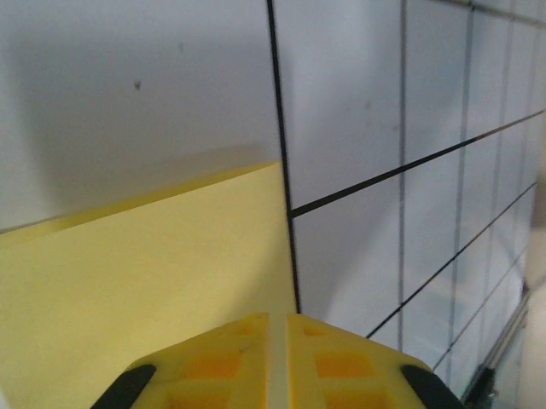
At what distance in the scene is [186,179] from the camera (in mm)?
112

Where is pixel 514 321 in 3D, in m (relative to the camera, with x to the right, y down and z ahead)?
(0.384, 0.182, 0.528)

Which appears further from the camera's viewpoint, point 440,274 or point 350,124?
point 440,274

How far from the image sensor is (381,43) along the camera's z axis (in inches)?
6.88

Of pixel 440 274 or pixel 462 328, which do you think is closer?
pixel 440 274

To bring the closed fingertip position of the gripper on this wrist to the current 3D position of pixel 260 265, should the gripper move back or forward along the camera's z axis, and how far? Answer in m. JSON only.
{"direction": "forward", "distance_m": 0.047}

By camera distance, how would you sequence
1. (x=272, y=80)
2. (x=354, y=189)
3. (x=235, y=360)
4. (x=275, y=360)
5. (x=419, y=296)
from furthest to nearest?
1. (x=419, y=296)
2. (x=354, y=189)
3. (x=275, y=360)
4. (x=272, y=80)
5. (x=235, y=360)

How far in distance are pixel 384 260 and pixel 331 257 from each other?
5.6 centimetres

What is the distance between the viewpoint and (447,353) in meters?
0.330

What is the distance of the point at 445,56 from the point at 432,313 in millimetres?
202

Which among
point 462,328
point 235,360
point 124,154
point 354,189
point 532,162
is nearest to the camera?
point 235,360

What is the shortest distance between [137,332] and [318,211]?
3.64 inches

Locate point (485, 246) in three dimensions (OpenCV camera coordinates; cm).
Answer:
(22.9, 4.3, 35.9)

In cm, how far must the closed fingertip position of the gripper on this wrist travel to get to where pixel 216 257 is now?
4.1

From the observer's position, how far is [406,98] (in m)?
0.200

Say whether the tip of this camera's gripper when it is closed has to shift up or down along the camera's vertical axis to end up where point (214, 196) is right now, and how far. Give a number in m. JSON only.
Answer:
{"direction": "up", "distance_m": 0.038}

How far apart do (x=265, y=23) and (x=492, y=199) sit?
13.08 inches

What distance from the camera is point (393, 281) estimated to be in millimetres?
226

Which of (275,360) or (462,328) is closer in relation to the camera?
(275,360)

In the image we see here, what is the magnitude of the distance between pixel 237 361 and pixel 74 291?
55 mm

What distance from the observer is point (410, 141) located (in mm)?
212

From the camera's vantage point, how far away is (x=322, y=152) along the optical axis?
15.6cm

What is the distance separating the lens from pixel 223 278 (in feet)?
0.424

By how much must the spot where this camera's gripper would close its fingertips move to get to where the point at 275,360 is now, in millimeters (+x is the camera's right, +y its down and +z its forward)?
(0, 37, 61)

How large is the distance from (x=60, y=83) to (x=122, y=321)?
0.232ft

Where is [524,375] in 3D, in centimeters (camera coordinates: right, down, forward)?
(47.9, 32.0, 63.4)

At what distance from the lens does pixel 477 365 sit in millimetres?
420
